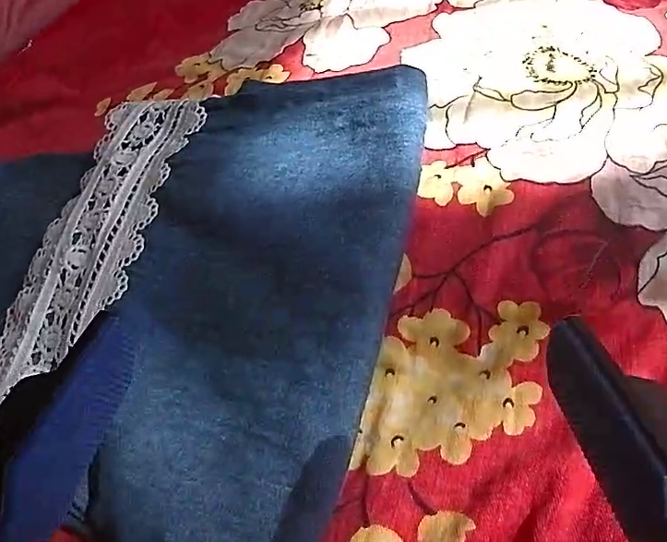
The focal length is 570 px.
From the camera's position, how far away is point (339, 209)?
221 mm

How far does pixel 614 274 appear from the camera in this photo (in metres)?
0.190

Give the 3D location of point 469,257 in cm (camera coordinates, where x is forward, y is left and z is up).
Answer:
(21.1, -5.1, 0.4)

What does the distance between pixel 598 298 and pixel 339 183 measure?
0.111m

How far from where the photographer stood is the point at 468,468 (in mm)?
169

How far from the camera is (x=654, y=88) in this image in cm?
24.0

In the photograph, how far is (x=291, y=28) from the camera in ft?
1.184

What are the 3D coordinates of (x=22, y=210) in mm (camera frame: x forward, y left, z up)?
(295, 182, 29)

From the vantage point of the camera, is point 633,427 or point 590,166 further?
point 590,166

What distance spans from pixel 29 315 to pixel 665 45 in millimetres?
359

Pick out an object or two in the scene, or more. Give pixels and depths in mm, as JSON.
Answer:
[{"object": "pants", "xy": [235, 301], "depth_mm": 216}]

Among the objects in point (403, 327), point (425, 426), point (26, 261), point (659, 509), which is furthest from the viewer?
point (26, 261)

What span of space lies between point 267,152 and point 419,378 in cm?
12.0

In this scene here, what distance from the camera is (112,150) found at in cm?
26.9

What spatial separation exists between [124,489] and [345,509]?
0.267 ft

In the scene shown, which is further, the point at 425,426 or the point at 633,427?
the point at 425,426

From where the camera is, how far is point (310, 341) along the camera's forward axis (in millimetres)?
201

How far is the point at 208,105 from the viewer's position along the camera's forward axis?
27.0 centimetres
